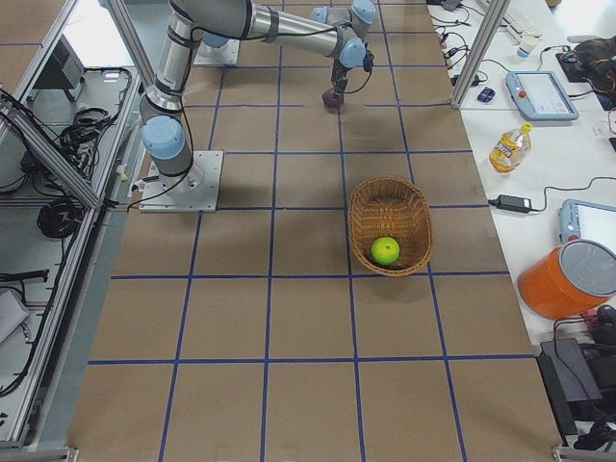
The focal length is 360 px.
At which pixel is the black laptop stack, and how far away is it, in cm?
(577, 378), 90.4 cm
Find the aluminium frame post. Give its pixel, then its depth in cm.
(494, 18), 110.2 cm
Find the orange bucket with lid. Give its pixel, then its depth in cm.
(574, 278), 91.5 cm
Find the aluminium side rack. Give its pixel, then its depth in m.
(68, 124), 2.261 m
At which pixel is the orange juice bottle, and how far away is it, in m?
(510, 148), 1.261 m
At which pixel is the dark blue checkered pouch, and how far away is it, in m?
(486, 94), 1.527 m
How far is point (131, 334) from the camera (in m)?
0.98
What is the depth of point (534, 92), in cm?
151.8
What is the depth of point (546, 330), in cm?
105.3
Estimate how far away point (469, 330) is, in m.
0.98
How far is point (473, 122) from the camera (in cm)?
147.4
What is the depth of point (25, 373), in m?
1.54
